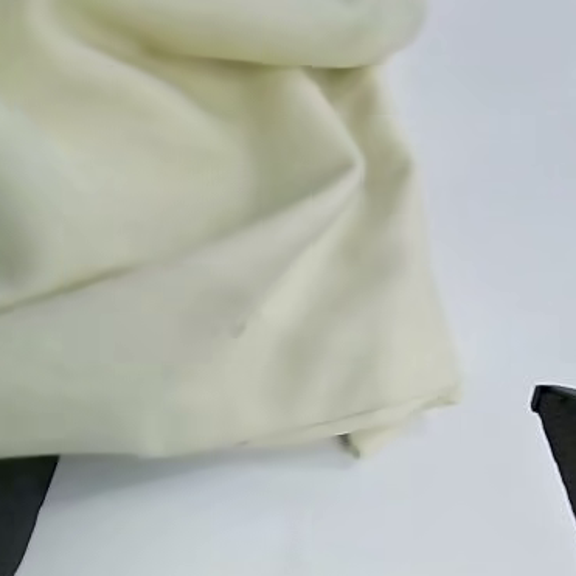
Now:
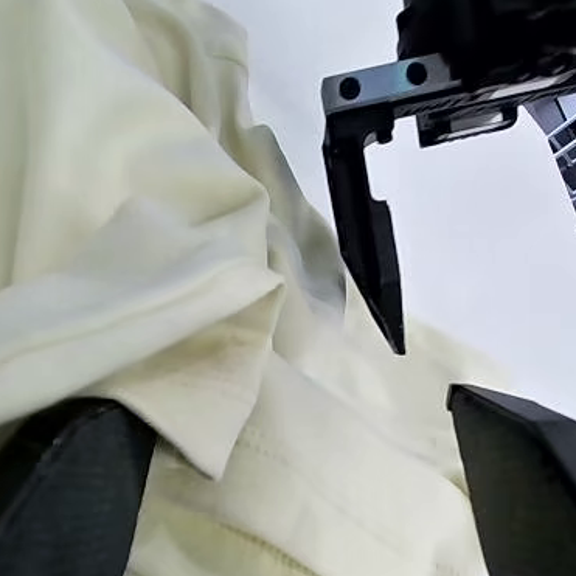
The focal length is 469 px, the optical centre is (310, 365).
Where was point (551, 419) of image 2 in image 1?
on the gripper
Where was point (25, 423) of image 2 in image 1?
on the gripper
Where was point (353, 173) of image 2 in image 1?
out of view
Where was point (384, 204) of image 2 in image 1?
out of view
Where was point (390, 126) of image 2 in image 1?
out of view
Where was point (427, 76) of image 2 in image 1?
out of view
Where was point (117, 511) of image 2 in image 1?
on the gripper
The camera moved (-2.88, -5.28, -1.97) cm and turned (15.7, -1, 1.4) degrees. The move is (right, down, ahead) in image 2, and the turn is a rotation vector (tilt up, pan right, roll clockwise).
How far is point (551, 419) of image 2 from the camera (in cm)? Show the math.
Same point in image 1: it moves with the camera, so can't triangulate
Depth by eye: about 7.0 cm
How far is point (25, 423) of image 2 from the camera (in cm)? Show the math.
Same point in image 1: it moves with the camera, so can't triangulate
Depth by eye: about 6.7 cm
